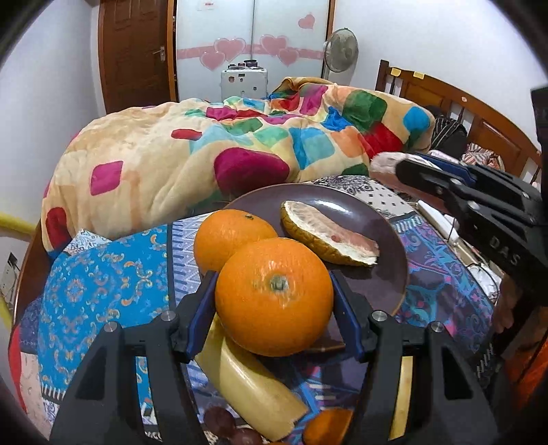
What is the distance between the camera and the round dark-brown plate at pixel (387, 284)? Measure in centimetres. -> 16.1 cm
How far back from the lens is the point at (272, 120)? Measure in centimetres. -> 59.7 cm
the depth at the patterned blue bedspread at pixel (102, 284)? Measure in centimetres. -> 15.8 cm
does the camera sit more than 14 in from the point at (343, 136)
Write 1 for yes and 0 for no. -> 1
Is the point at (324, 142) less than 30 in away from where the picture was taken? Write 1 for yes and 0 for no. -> 1
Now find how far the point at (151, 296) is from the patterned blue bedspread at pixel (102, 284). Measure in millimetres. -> 68 mm
